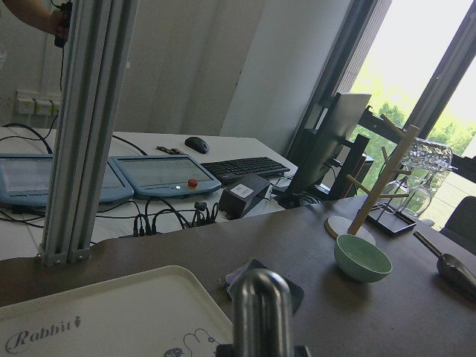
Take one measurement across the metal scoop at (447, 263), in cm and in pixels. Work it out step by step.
Real size ≈ 6.5 cm
Endpoints: (439, 273), (454, 256)
Size in the image = sqrt((454 - 439)^2 + (273 - 256)^2) = 23 px
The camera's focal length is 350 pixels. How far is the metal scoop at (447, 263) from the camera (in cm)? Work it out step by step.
Distance = focal length * real size / size in the image = 350 * 6.5 / 23 = 98.9 cm
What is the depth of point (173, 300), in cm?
54.3
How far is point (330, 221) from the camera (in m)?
0.99
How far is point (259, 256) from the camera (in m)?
0.73
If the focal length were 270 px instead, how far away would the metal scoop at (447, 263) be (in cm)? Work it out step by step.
Distance = focal length * real size / size in the image = 270 * 6.5 / 23 = 76.3 cm
